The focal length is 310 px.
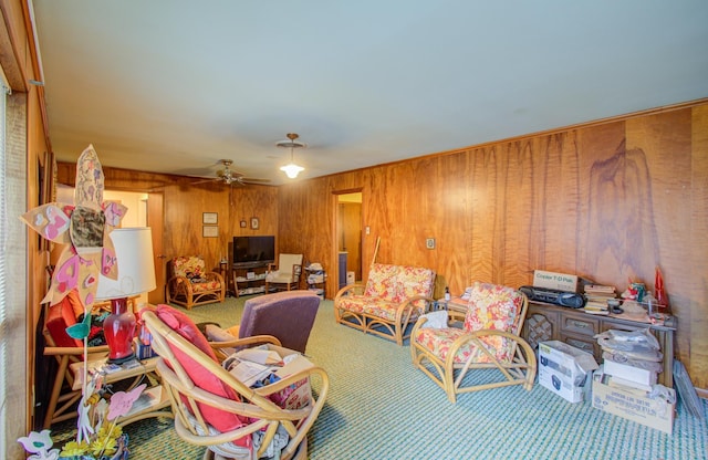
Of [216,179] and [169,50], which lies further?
[216,179]

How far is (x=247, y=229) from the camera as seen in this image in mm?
7473

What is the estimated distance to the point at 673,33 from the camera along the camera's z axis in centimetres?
182

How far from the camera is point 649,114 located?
2982 mm

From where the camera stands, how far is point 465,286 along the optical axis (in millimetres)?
4375

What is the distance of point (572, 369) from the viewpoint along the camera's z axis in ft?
8.77

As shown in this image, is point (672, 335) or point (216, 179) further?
point (216, 179)

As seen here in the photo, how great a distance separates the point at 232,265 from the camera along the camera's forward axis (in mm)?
6805

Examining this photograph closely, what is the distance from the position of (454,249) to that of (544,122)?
1.94 m

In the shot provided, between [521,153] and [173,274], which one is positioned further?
[173,274]

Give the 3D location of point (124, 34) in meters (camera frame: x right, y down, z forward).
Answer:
(-1.33, -1.13, 1.81)

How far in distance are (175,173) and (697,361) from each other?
7717 millimetres

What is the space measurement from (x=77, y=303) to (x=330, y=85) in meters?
3.19

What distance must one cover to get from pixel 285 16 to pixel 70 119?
3.00 meters

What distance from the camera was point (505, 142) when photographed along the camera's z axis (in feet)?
12.9

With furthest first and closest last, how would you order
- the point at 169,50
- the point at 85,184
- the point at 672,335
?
the point at 672,335 > the point at 169,50 > the point at 85,184

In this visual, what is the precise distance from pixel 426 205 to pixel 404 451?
11.2ft

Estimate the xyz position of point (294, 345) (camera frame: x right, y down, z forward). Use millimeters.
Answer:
(-542, 1059, 2867)

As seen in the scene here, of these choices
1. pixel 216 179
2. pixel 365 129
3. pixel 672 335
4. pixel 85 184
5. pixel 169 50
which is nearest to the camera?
pixel 85 184

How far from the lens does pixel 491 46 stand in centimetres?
194

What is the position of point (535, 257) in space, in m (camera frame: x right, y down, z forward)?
(2.16, 0.32, 3.72)

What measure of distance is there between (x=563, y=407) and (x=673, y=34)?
2729 millimetres

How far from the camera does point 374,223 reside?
562 cm
